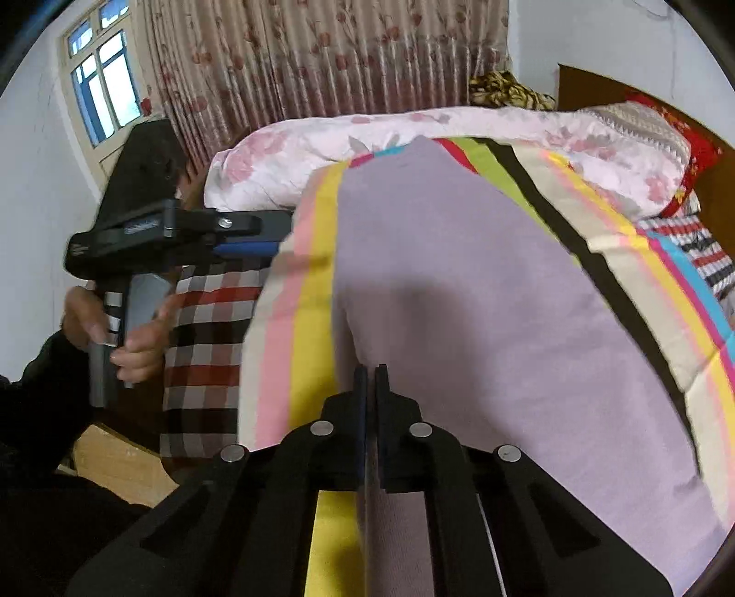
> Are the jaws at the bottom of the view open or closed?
Closed or nearly closed
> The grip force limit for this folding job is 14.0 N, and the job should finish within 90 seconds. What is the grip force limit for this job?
14.0 N
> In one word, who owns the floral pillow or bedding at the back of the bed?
Unknown
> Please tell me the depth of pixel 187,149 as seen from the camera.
142.9 cm
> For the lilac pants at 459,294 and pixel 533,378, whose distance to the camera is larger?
the lilac pants at 459,294
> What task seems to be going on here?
Someone seems to be folding or straightening a piece of lilac clothing on a bed using hand-held grippers.
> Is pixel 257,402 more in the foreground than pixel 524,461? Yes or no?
no
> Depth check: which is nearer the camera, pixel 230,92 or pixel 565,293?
pixel 565,293
